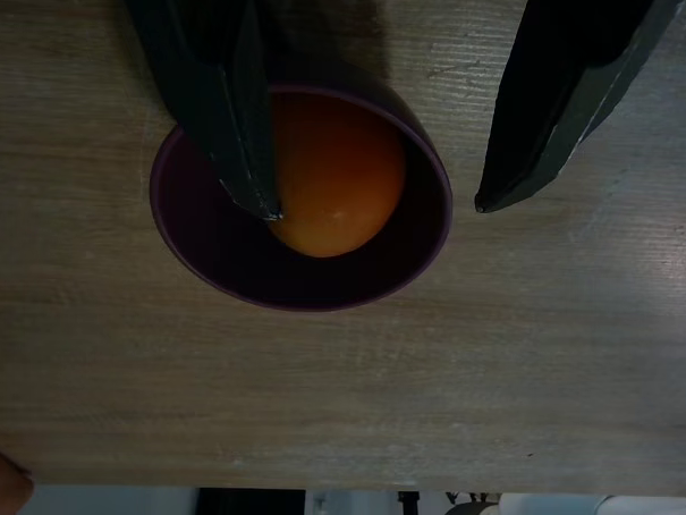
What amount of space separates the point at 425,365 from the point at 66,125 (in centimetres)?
23.9

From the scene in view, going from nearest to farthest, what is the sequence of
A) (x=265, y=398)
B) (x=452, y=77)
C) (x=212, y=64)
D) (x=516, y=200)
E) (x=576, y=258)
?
(x=212, y=64) → (x=516, y=200) → (x=452, y=77) → (x=576, y=258) → (x=265, y=398)

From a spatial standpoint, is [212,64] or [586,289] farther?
[586,289]

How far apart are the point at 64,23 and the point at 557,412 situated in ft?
1.26

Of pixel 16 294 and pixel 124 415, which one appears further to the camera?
pixel 124 415

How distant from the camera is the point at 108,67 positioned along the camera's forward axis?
0.16 m

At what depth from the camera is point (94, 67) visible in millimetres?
161

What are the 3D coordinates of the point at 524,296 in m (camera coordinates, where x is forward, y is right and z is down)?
(0.258, 0.101, 0.022)

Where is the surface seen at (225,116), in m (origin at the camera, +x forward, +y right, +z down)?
(0.066, -0.017, -0.020)

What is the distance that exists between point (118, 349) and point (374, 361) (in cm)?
15.9

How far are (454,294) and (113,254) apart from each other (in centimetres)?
17.7

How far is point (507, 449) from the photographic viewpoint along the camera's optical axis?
33.2 centimetres

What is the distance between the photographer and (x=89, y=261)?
22.9 centimetres

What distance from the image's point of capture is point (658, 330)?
0.29 metres

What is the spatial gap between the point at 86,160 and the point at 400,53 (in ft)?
0.43

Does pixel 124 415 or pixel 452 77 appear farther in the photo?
pixel 124 415

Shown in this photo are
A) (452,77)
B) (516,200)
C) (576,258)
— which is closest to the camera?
(516,200)

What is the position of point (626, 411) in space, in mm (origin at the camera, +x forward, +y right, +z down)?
(360, 220, 119)

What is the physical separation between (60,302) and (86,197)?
0.08m

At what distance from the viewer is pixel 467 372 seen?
0.31 metres

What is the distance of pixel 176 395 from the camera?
1.045 ft

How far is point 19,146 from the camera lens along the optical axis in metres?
0.18

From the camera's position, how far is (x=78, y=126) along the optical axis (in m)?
0.18
